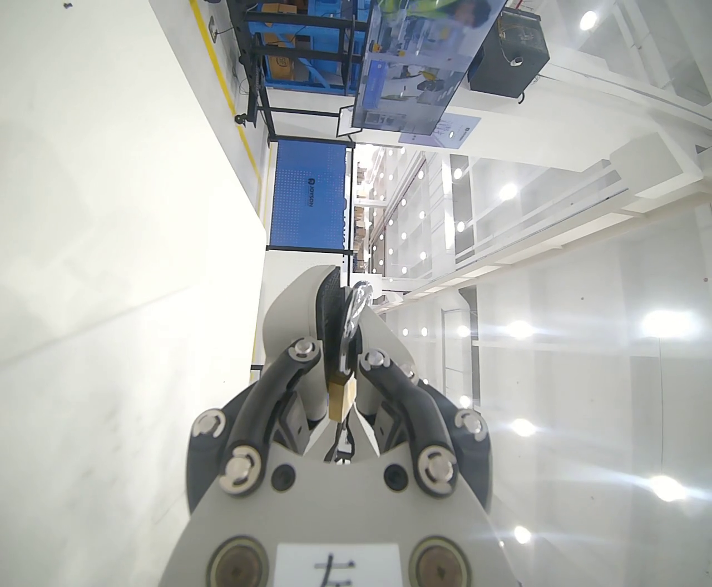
**Question:** What distance separates the surface at (530, 230) from the camera?
**Answer:** approximately 5.14 m

**Question:** Calculate the distance from the surface at (428, 20) to the surface at (465, 124).
**Answer:** approximately 1.73 m

**Question:** Taking 2 m as the threshold, is the surface at (465, 124) beyond it from the camera?
**Answer:** yes

**Question:** Need depth of the surface at (105, 425) from the camera.
**Answer:** approximately 0.19 m

**Question:** Guess how far the surface at (428, 20) is from the lens.
**Answer:** approximately 1.61 m

**Question:** Tell me the distance between the surface at (105, 425) and the surface at (577, 439).
**Answer:** approximately 7.18 m

**Question:** Relative to the camera, is the surface at (235, 142) nearer than the surface at (577, 439)?
**Answer:** yes

